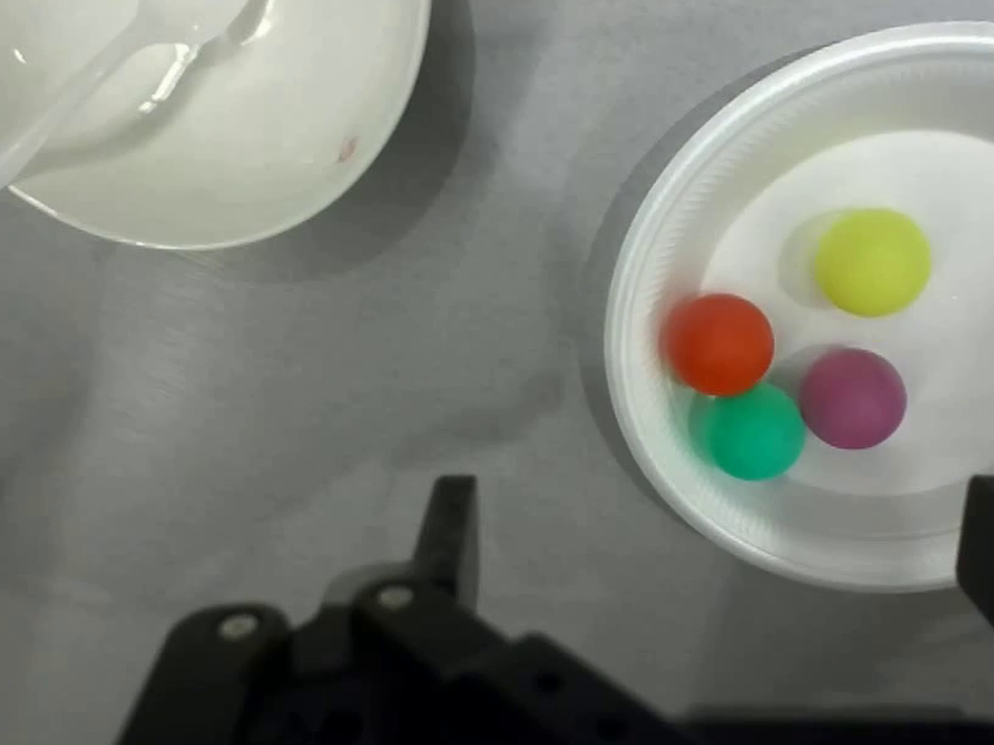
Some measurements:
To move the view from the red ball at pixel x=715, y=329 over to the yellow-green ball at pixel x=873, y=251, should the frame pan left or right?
Right
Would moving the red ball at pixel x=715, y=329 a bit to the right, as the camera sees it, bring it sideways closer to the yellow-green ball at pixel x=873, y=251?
Yes
